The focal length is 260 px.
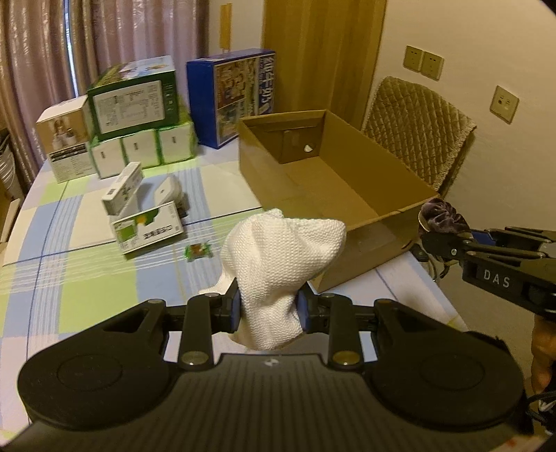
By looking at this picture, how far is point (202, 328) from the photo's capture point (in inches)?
3.01

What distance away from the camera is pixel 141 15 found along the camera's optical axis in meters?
0.92

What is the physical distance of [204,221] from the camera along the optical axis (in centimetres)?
46.0

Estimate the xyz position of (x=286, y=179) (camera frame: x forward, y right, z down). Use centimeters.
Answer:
(34.9, 2.1, -5.6)

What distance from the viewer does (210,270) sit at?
0.39 meters

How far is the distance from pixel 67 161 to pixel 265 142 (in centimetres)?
49.7

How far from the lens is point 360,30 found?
28.96 inches

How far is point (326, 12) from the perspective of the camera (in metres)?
0.65

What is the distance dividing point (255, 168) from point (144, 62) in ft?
1.50

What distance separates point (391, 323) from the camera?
7.5 cm

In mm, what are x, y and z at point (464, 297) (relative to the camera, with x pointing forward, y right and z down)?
(746, 727, 290)

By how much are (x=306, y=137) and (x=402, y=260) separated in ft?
1.14

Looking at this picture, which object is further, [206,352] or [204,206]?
[204,206]

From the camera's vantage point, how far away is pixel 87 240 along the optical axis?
1.315 feet

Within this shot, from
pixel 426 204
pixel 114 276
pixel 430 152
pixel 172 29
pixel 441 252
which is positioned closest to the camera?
pixel 441 252

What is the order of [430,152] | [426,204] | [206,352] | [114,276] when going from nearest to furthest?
[206,352]
[426,204]
[114,276]
[430,152]

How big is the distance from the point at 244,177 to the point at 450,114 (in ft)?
2.15

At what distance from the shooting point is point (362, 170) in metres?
0.51

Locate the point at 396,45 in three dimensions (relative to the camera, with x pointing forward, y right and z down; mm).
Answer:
(740, 478, -671)

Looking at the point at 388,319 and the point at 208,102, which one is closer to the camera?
the point at 388,319

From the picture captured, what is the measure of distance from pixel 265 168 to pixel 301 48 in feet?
1.92

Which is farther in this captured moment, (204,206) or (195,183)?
(195,183)

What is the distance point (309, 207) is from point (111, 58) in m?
1.48
